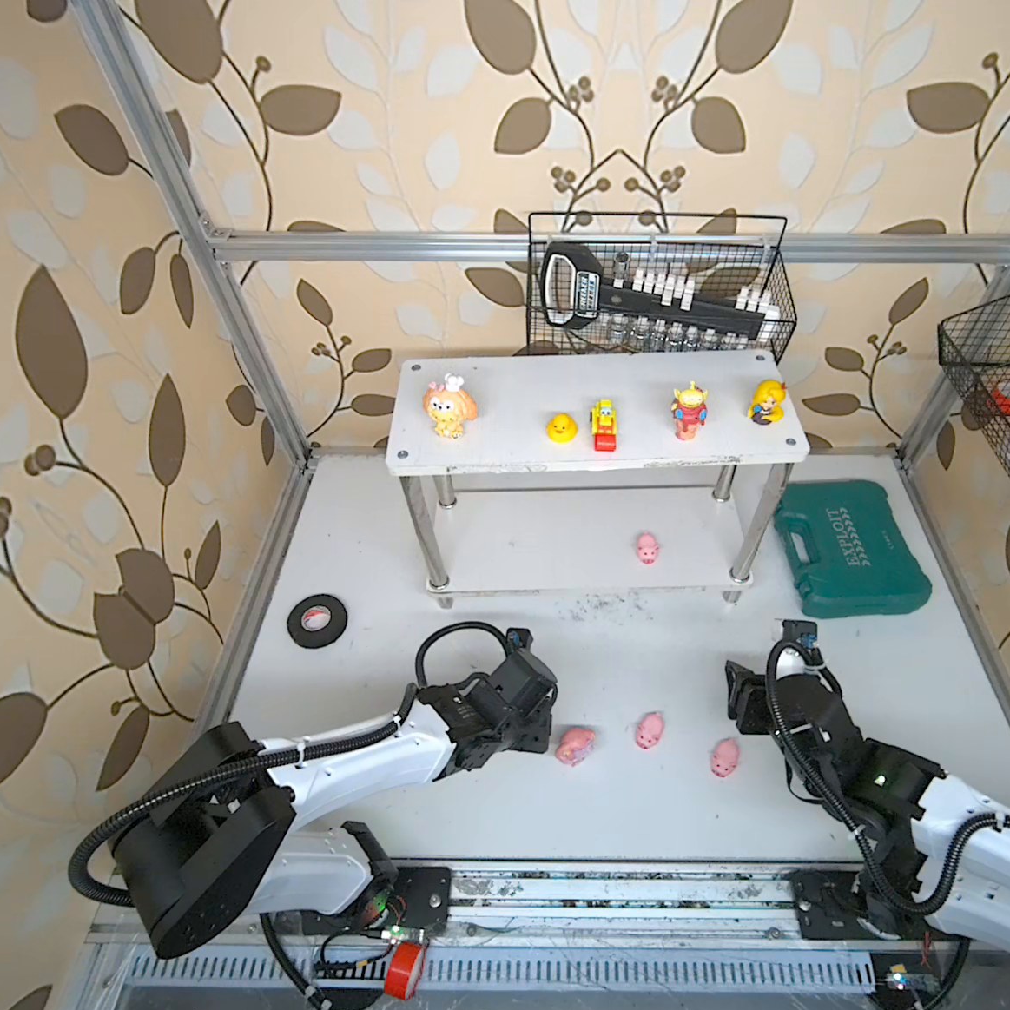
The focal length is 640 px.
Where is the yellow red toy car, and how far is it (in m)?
(604, 415), 0.750 m
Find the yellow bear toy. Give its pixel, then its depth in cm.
(767, 406), 76.1 cm
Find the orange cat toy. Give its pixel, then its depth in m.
(448, 408), 0.722 m
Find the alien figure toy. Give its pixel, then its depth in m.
(689, 409), 0.717 m
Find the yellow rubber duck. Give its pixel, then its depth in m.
(562, 427), 0.739 m
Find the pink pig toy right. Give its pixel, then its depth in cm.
(647, 549), 97.6 cm
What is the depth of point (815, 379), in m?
1.123
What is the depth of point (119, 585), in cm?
78.3
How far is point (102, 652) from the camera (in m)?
0.755
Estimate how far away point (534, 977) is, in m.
0.709
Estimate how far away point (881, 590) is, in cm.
96.7
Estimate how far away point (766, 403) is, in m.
0.751
